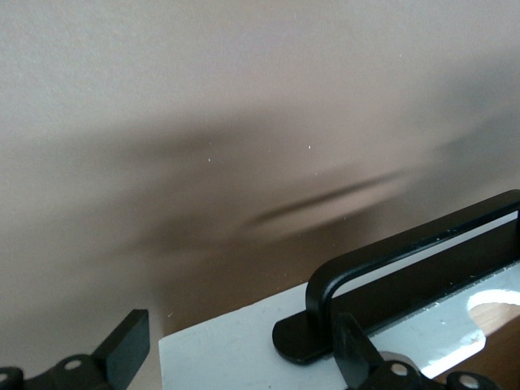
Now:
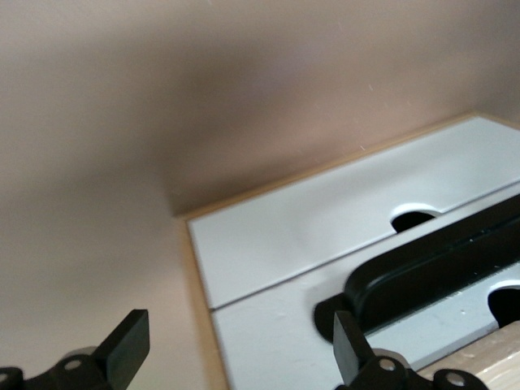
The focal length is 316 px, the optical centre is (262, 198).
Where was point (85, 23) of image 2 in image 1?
[106, 178]
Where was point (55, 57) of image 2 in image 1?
[76, 204]
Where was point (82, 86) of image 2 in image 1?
[94, 225]
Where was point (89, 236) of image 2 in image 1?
hidden
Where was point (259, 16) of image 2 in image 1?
[248, 168]
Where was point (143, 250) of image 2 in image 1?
hidden
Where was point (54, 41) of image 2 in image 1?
[77, 192]
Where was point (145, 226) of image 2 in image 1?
hidden
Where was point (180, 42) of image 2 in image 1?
[182, 189]
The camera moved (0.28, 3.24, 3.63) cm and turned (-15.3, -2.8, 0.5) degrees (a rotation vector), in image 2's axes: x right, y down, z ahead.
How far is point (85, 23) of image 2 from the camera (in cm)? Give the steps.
Same point in image 1: (106, 178)
Lens distortion: small
Without the rotation = (106, 178) rotated by (15.3, 2.8, -0.5) degrees = (117, 93)
Parallax in y = 93 - 23 = 70 px
Pixels from centre = 93 - 198 = -105 px
Depth = (focal length × move down - pixels from centre × move ahead) / parallax = (316 × 3.24 - (-105) × 3.63) / 70 = (1023.84 - (-381.15)) / 70 = 1404.99 / 70 = 20.1 cm
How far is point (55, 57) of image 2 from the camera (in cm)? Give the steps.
Same point in image 1: (76, 204)
Lens distortion: small
Without the rotation = (76, 204) rotated by (15.3, 2.8, -0.5) degrees = (91, 121)
Parallax in y = 121 - 57 = 64 px
Pixels from centre = 121 - 198 = -77 px
Depth = (focal length × move down - pixels from centre × move ahead) / parallax = (316 × 3.24 - (-77) × 3.63) / 64 = (1023.84 - (-279.51)) / 64 = 1303.35 / 64 = 20.4 cm
